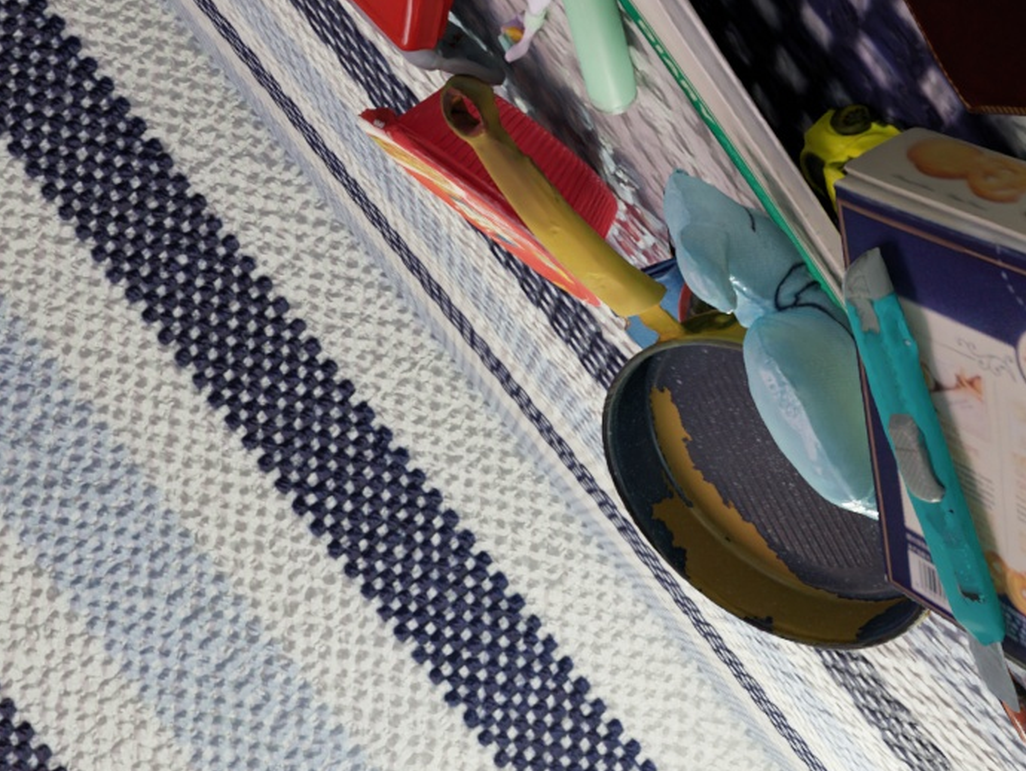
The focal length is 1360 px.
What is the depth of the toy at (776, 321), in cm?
55.7
